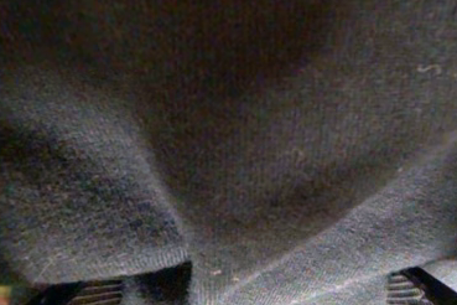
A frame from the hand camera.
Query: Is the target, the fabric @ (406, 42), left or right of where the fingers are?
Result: right
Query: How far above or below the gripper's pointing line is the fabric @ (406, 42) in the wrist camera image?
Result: up: 59 mm
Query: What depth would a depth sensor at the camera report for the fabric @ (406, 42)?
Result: ~55 mm
